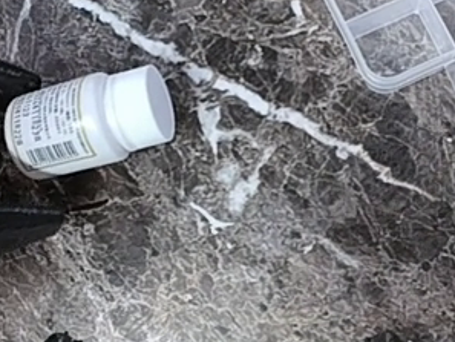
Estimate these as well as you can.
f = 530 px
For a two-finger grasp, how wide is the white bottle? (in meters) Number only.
0.032
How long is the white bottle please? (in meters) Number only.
0.062
